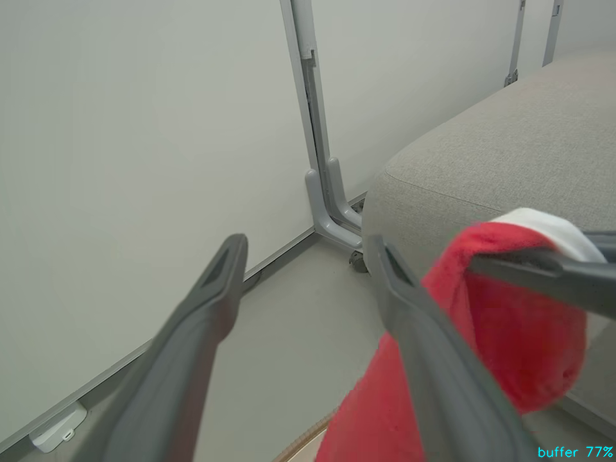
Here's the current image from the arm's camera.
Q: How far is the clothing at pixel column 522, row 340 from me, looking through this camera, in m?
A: 0.116 meters
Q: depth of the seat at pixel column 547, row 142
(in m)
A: 0.432 meters
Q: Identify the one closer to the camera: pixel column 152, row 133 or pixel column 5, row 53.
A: Pixel column 5, row 53
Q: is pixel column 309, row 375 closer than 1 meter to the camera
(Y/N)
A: Y
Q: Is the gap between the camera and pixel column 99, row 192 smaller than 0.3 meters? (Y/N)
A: N
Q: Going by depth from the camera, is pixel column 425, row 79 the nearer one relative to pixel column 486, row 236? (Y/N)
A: N
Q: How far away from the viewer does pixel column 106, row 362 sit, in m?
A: 0.621 meters
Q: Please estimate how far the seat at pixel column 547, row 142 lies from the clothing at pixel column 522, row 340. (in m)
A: 0.446 meters
